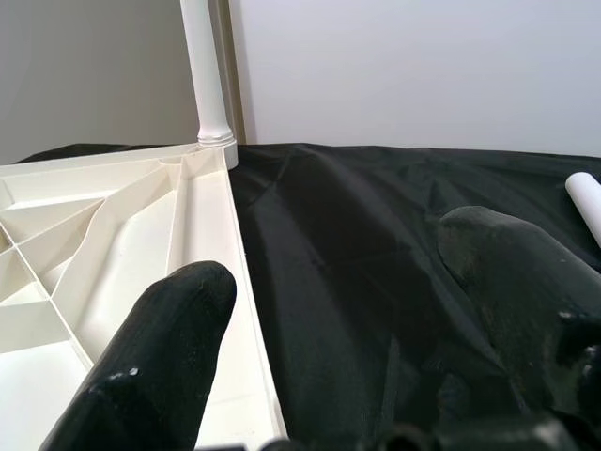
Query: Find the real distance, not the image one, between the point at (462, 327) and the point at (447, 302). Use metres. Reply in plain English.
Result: The point at (462, 327) and the point at (447, 302) are 0.025 m apart.
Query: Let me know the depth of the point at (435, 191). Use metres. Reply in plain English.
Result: The camera sees the point at (435, 191) at a depth of 0.433 m.
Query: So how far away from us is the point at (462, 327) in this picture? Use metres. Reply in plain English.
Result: The point at (462, 327) appears at a camera distance of 0.240 m.
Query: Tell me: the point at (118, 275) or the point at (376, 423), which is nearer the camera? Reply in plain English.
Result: The nearer to the camera, of the point at (118, 275) and the point at (376, 423), is the point at (376, 423).
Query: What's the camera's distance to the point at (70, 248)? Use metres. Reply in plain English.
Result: The z-distance from the camera to the point at (70, 248) is 0.307 m.
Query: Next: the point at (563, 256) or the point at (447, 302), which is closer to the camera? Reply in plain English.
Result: Of the two, the point at (563, 256) and the point at (447, 302), the one nearest the camera is the point at (563, 256).
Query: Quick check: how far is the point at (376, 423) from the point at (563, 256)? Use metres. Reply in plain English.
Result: The segment joining the point at (376, 423) and the point at (563, 256) has a length of 0.144 m.
